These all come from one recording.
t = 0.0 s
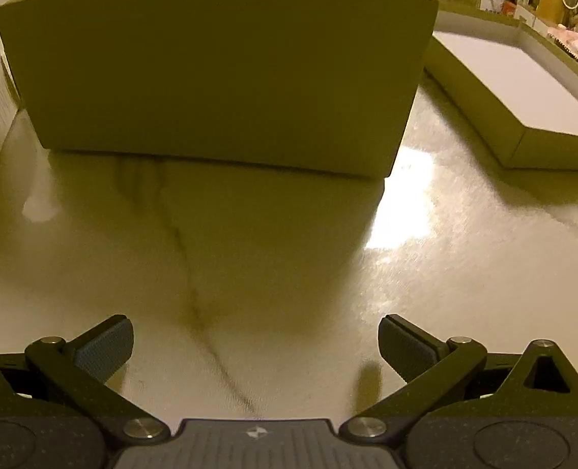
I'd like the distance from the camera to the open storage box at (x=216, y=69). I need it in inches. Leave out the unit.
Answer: 6.5
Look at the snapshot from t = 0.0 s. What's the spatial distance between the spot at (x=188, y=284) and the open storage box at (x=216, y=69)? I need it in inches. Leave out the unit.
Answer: 4.0
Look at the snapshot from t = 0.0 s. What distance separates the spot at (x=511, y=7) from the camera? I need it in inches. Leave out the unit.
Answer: 103.3
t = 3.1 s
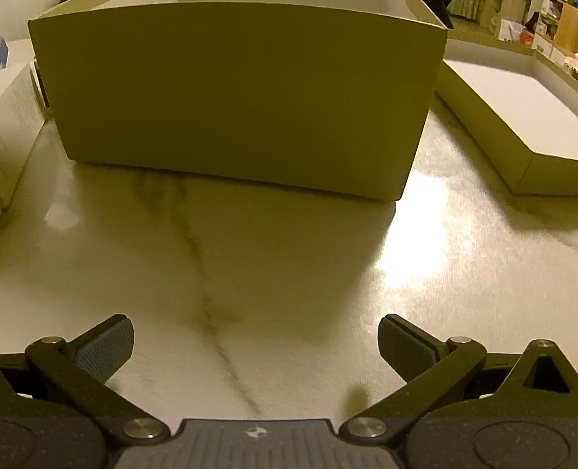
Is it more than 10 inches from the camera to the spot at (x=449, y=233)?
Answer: no
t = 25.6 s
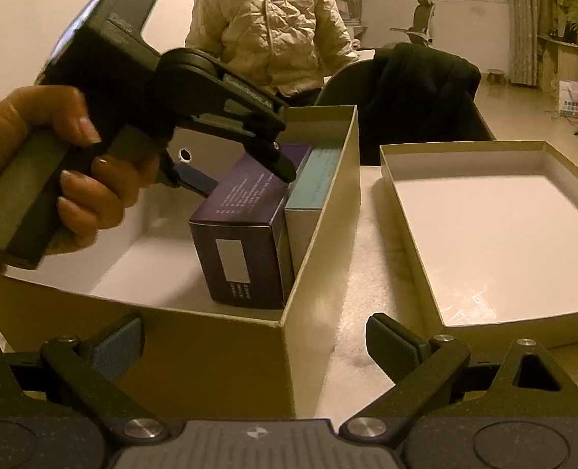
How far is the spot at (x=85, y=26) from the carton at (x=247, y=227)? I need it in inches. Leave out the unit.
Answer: 6.3
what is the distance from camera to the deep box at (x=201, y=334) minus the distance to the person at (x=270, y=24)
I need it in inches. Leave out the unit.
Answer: -33.8
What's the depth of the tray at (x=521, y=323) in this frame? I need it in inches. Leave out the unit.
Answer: 8.2
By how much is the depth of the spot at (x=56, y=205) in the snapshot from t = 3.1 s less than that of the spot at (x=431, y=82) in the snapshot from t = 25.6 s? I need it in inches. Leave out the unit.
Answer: 19.0
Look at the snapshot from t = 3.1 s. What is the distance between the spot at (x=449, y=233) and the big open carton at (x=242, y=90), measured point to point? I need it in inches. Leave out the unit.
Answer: 5.7
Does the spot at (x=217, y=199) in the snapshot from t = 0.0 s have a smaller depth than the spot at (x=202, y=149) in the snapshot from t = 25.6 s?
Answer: yes
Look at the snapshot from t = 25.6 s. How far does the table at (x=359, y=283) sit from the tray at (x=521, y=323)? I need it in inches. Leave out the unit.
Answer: 5.7
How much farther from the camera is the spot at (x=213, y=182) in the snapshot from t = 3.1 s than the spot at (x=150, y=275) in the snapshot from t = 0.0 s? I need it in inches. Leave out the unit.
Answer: 2.5
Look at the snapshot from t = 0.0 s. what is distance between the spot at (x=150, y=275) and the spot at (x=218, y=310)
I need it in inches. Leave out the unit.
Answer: 1.4
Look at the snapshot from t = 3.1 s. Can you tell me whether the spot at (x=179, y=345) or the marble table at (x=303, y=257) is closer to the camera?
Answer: spot at (x=179, y=345)
